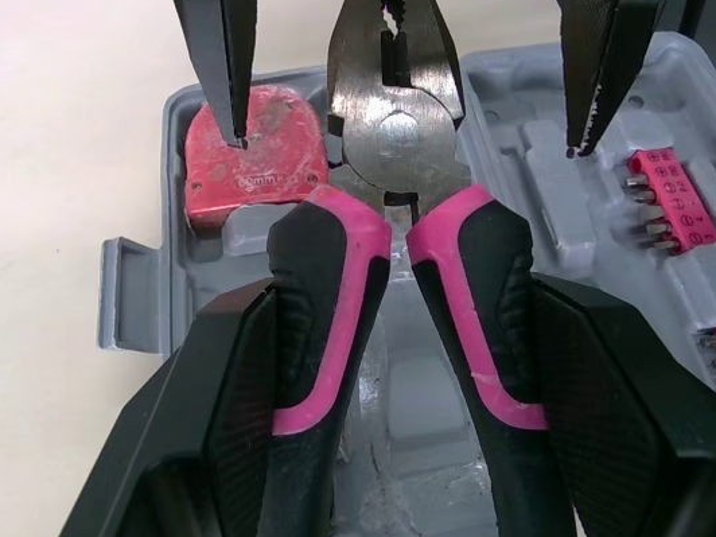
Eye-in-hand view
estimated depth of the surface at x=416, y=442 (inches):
7.4
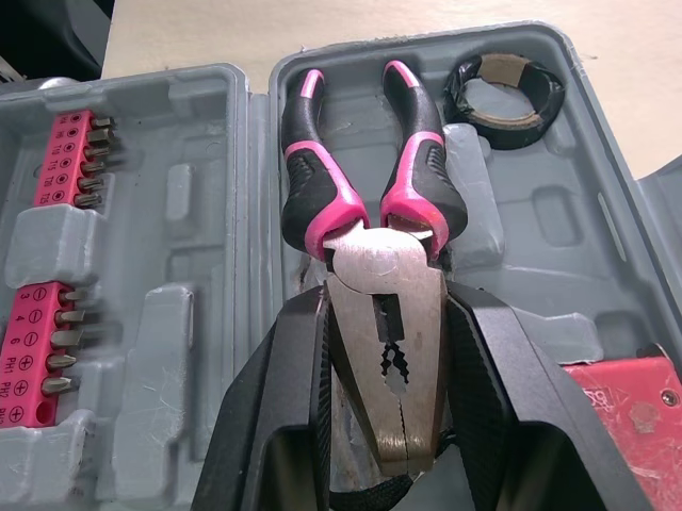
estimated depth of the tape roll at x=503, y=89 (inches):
7.0
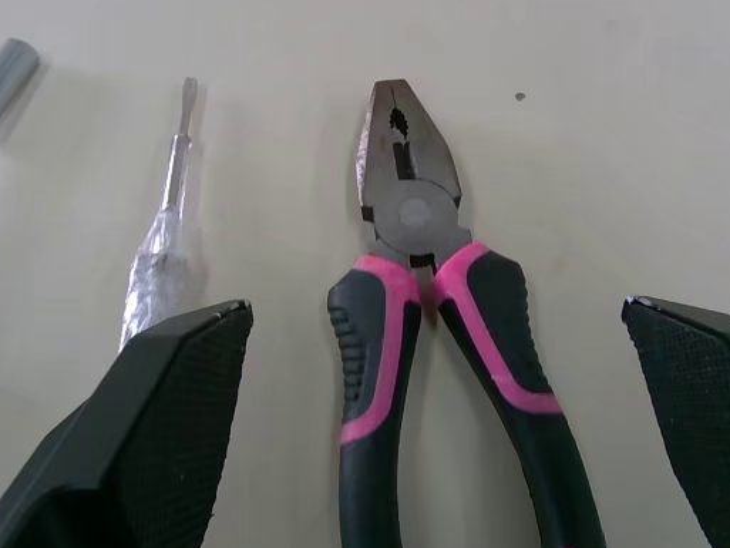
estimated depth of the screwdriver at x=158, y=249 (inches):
6.6
